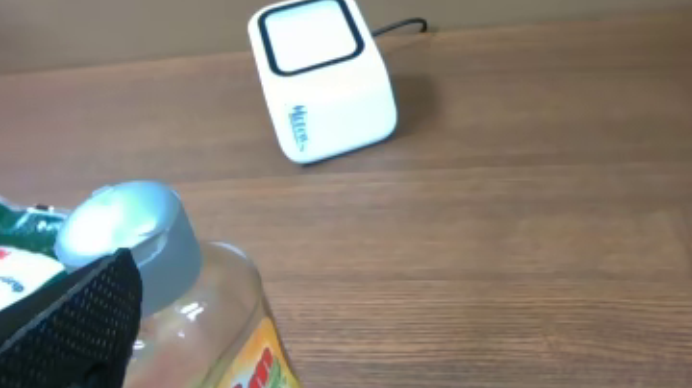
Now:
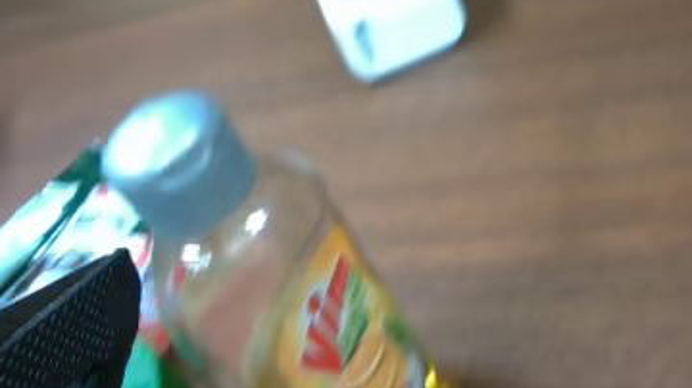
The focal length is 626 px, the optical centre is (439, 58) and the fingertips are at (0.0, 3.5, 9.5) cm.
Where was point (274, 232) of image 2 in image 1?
[210, 320]
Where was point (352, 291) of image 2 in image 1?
[272, 382]
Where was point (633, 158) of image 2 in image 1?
[542, 270]
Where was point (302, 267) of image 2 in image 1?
[231, 357]
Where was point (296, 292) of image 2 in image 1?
[222, 381]
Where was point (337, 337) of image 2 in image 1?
out of view
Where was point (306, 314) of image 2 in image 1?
out of view
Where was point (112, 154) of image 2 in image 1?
[69, 233]
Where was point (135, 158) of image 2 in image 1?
[92, 240]
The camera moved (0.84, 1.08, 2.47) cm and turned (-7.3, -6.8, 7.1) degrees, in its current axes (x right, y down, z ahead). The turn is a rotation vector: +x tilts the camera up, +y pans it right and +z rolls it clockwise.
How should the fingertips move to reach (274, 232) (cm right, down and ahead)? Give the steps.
Same point in image 1: (210, 320)
Lens distortion: small
Without the rotation = (210, 320) rotated by (7.3, 6.8, -7.1) degrees = (326, 244)
Disparity in x = 326 − 274 = 52 px
Pixels from centre = 326 − 439 = -113 px
Depth = (focal length × move right − pixels from centre × move ahead) ÷ disparity = (626 × 0.84 − (-113) × 2.47) ÷ 52 = (525.84 − (-279.11)) ÷ 52 = 804.95 ÷ 52 = 15.5 cm
Right of the camera = (x − centre x) × depth ÷ focal length = (274 − 439) × 15.5 ÷ 626 = -4.1 cm
Down from the camera = (y − centre y) × depth ÷ focal length = (232 − 58) × 15.5 ÷ 626 = 4.3 cm
From the fingertips = (right, down, depth) − fingertips = (-4.1, 4.3, 15.5) − (0.0, 3.5, 9.5) = (-4.1, 0.8, 6.0) cm
Between the fingers? no
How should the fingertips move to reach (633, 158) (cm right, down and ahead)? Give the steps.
Same point in image 1: (542, 270)
Lens distortion: small
Without the rotation = (542, 270) rotated by (7.3, 6.8, -7.1) degrees = (636, 171)
Disparity in y = 171 − 158 = 13 px
Pixels from centre = 171 − 58 = 113 px
Depth = (focal length × move down − pixels from centre × move ahead) ÷ disparity = (626 × 1.08 − 113 × 2.47) ÷ 13 = (676.08 − 279.11) ÷ 13 = 396.97 ÷ 13 = 30.5 cm
Right of the camera = (x − centre x) × depth ÷ focal length = (633 − 439) × 30.5 ÷ 626 = 9.5 cm
Down from the camera = (y − centre y) × depth ÷ focal length = (158 − 58) × 30.5 ÷ 626 = 4.9 cm
From the fingertips = (right, down, depth) − fingertips = (9.5, 4.9, 30.5) − (0.0, 3.5, 9.5) = (9.5, 1.4, 21.0) cm
Between the fingers? no
